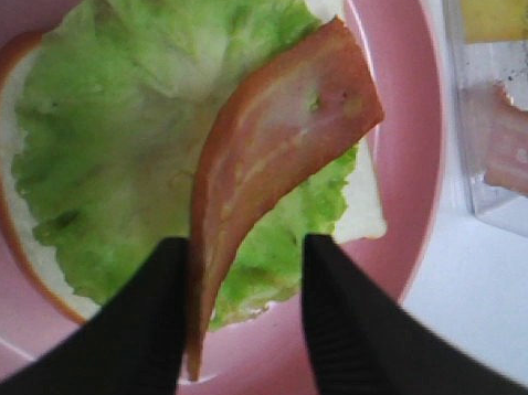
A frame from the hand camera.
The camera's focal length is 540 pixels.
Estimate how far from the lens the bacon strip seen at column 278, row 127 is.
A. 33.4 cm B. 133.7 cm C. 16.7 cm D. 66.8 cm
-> C
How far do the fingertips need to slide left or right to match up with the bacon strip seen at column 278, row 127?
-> Right: 1.2 cm.
